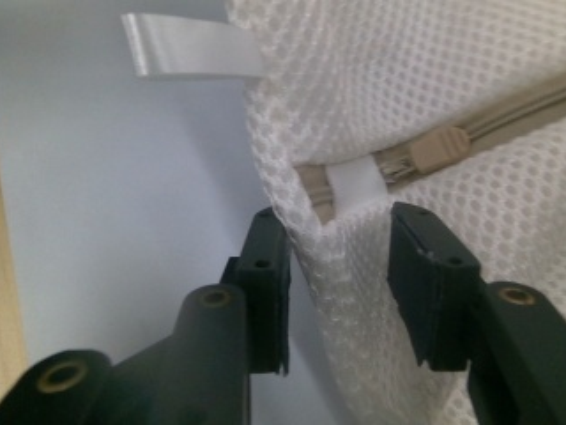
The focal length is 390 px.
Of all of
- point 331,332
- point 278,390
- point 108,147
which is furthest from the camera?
point 108,147

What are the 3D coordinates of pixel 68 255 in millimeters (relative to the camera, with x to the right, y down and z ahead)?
(-82, 17, 151)

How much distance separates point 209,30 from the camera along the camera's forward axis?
92 millimetres

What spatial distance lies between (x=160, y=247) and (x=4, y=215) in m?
0.08

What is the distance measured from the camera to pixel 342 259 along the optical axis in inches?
3.87

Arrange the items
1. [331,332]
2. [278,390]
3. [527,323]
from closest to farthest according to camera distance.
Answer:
1. [527,323]
2. [331,332]
3. [278,390]

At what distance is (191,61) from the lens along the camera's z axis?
90 mm

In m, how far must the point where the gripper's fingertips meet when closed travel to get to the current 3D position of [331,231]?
0.01

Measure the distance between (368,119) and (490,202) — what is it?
1.99 inches

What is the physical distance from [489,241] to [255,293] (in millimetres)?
74

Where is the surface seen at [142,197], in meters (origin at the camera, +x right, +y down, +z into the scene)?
(-0.057, -0.006, 0.159)

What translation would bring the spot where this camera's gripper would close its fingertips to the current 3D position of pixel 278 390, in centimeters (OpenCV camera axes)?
(-1.7, 4.8, 0.7)

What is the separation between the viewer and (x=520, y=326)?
5.8 cm

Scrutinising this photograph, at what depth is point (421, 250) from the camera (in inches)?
3.08

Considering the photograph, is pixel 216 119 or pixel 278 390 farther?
pixel 216 119

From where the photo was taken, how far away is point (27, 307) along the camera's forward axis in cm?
14.6

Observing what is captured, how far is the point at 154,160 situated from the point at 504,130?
5.46 inches

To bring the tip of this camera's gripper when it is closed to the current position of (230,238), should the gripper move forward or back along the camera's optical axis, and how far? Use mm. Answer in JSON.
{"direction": "forward", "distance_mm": 34}

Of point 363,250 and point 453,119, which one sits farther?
point 453,119

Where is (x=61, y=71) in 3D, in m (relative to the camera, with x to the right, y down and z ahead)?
(-0.118, -0.075, 0.212)

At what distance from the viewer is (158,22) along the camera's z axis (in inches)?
3.41

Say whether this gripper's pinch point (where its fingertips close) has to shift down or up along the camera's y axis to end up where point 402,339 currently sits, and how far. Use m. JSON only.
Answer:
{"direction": "down", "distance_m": 0.026}

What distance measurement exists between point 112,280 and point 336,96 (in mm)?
102

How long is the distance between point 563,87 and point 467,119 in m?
0.03

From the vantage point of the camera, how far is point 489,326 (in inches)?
2.44

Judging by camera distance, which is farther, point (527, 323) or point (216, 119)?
point (216, 119)

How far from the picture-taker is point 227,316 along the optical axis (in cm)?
6.5
